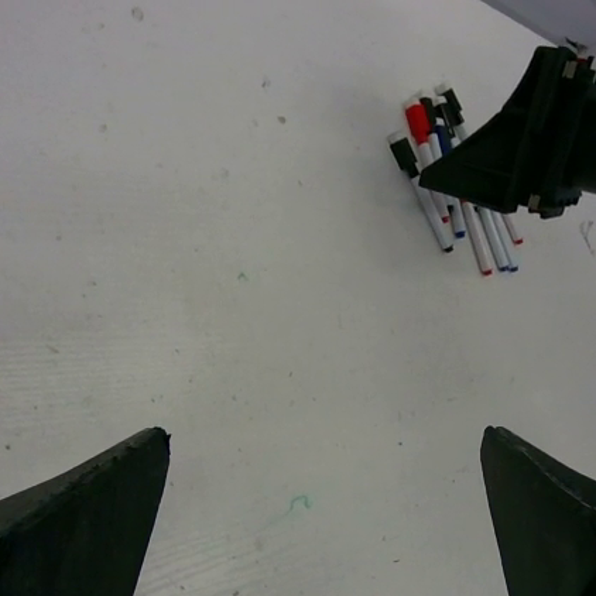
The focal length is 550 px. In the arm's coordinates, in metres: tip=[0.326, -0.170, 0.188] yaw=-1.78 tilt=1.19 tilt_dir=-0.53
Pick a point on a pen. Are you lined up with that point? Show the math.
Pen: pixel (398, 141)
Going straight down, the gripper lands at: (124, 452)
Offset right in the image ≈ 0.194 m
Offset up in the image ≈ 0.261 m
Image right, in the arm's axes = (cos(yaw), sin(yaw)) = (cos(-1.78), sin(-1.78)) = (-0.208, -0.978)
Image up, in the arm's axes = (-sin(yaw), cos(yaw)) = (0.978, -0.208)
Move = offset right × image right + offset up × image up = 0.194 × (-0.208, -0.978) + 0.261 × (0.978, -0.208) = (0.215, -0.244) m
Goal = tip + move = (0.326, -0.170) + (0.215, -0.244) = (0.541, -0.414) m
Length of the move = √(0.215² + (-0.244)²) = 0.325 m
Lined up (within 0.02 m)? 0.325 ≥ 0.02, so no
